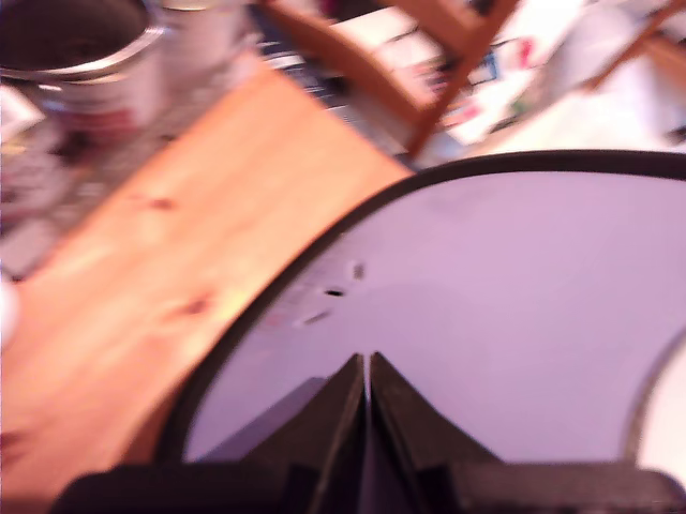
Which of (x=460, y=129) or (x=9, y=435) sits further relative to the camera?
(x=460, y=129)

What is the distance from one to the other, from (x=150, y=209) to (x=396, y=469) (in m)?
0.405

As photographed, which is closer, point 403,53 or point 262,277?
point 262,277

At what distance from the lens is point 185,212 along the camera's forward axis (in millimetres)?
449

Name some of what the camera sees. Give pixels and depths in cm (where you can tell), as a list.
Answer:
- metal pot (87,55): 34.3 cm
- lid (504,301)

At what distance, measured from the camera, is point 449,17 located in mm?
664

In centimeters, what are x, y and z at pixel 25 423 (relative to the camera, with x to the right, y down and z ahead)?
(-23.3, 12.2, 35.3)

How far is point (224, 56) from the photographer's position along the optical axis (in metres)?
0.456

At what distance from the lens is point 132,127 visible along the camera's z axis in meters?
0.400

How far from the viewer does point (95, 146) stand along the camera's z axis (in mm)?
380

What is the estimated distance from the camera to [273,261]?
44.9 cm

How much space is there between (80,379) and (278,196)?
231 millimetres

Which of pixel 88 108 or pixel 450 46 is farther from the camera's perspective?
pixel 450 46

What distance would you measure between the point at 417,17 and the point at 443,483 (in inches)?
29.03

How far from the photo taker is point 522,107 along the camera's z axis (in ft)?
4.088

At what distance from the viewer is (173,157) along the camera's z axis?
46.7 cm

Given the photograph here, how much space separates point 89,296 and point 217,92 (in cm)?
22.9

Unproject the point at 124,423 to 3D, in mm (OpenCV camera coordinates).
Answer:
(-167, 127, 368)
